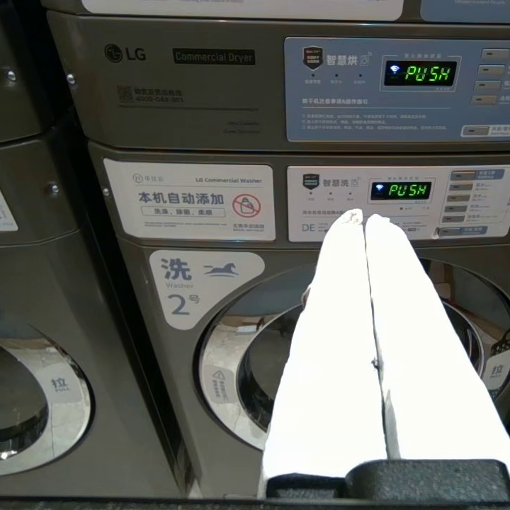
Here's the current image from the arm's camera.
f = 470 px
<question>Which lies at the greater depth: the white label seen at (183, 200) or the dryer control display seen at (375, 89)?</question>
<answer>white label</answer>
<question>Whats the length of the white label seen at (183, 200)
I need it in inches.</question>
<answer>7.4</answer>
